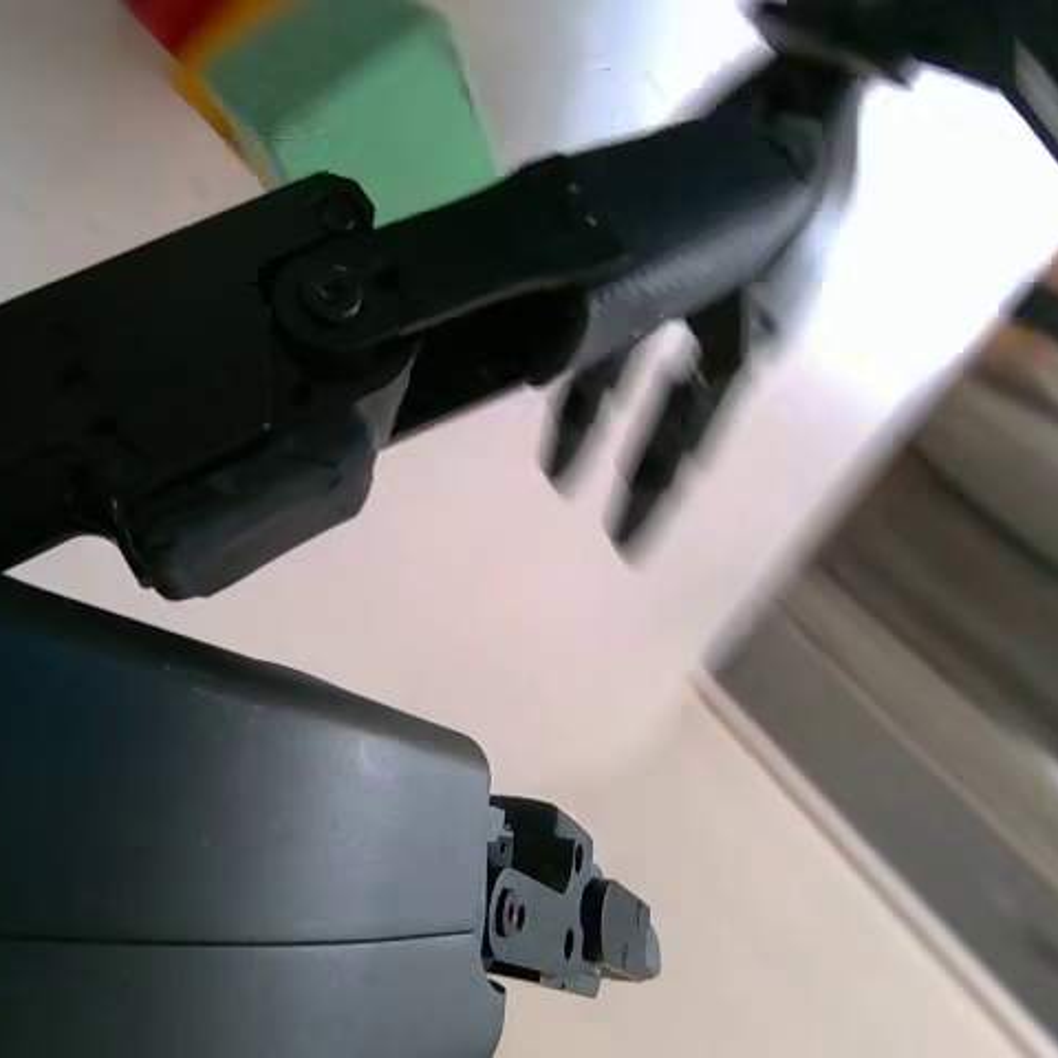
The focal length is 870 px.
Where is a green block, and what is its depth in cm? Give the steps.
Pixel: (347, 87)
Edge pixels: (244, 153), (464, 68)
Span in pixels = sqrt((464 - 244)^2 + (153 - 68)^2) = 236 px
Physical span ≈ 6.3 cm
Depth = focal length * physical span / span in pixels = 870 * 6.3 / 236 = 23.2 cm
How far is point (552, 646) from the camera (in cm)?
62.8
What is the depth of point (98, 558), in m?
0.396
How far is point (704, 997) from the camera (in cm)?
102.7
